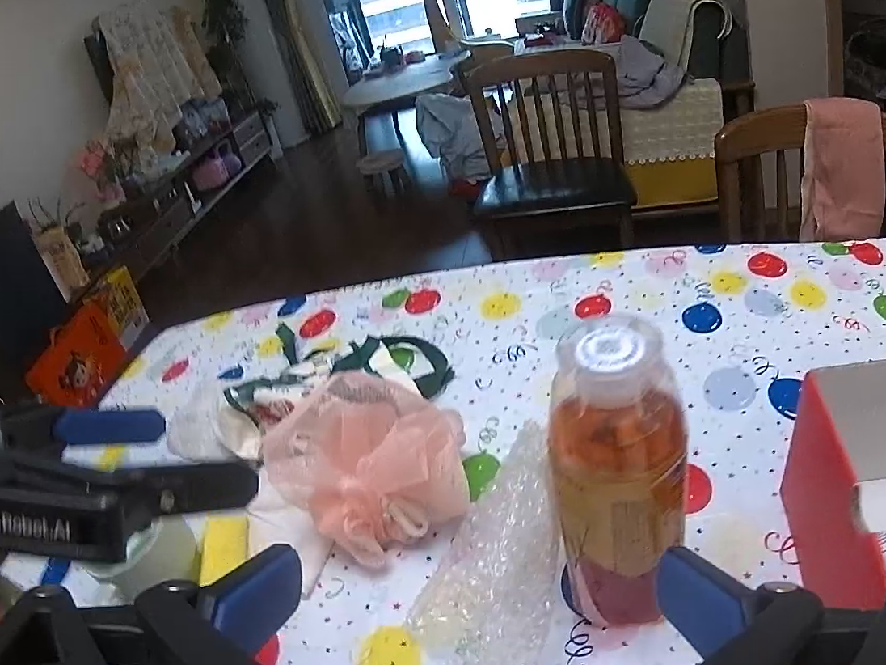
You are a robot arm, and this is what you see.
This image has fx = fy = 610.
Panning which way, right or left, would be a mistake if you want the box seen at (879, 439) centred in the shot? Left
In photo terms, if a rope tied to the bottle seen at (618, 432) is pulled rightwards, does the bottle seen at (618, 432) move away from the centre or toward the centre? Away from the centre
